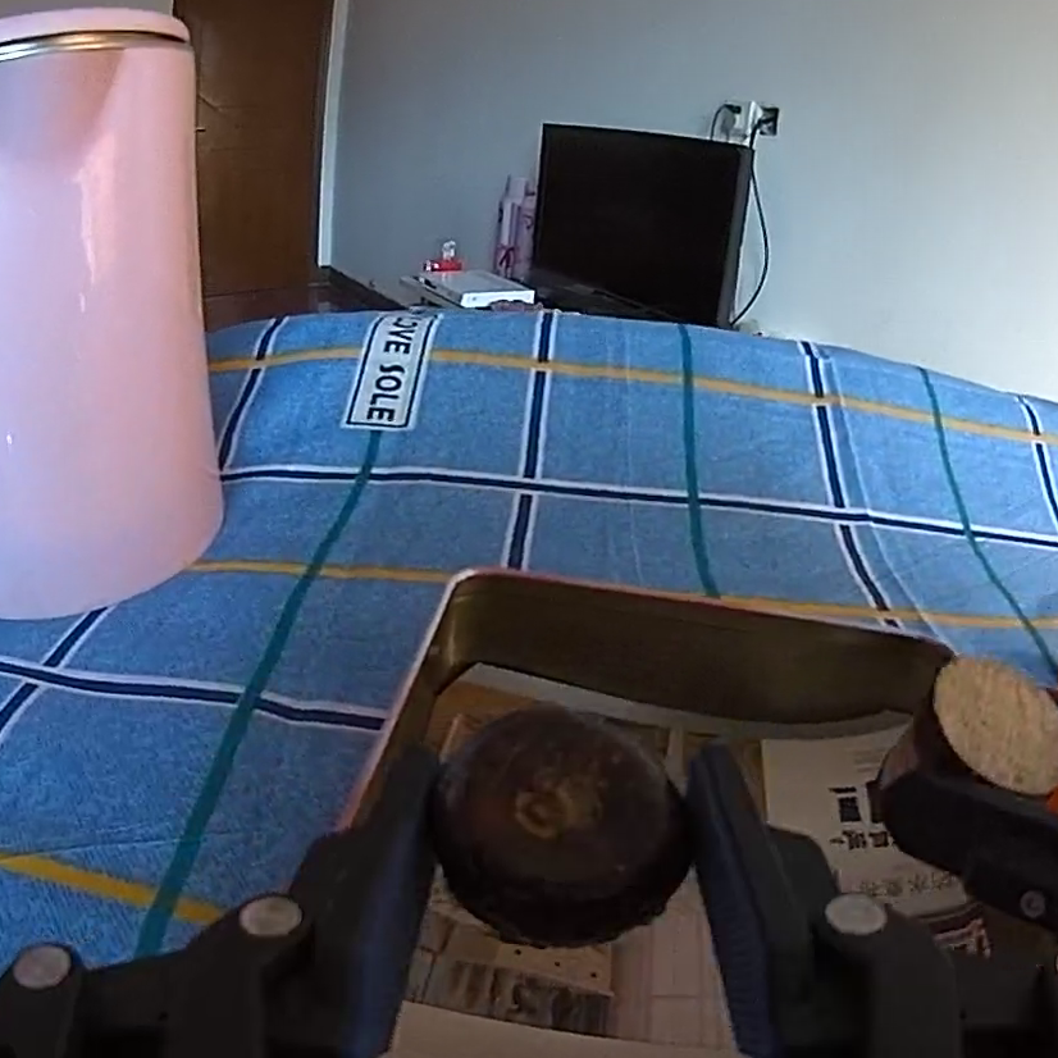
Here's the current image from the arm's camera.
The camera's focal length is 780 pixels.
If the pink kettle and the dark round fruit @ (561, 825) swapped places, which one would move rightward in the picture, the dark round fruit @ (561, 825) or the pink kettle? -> The pink kettle
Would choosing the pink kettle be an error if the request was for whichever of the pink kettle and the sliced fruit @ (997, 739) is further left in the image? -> No
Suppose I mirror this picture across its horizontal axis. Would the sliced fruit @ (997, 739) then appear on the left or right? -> Right
